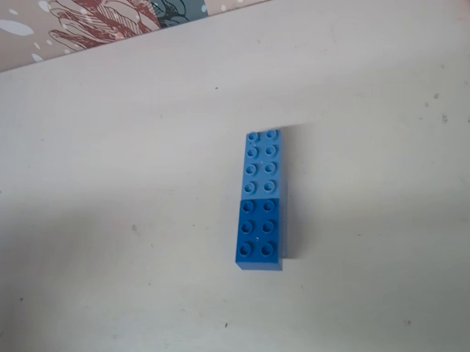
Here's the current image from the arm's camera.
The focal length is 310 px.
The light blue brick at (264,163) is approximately 3 centimetres in width.
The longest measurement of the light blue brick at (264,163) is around 5 centimetres.
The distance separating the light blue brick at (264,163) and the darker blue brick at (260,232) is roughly 5 centimetres.
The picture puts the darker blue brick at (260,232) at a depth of 22 centimetres.
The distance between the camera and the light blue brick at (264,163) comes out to 24 centimetres.
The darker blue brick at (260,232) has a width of 3 centimetres.
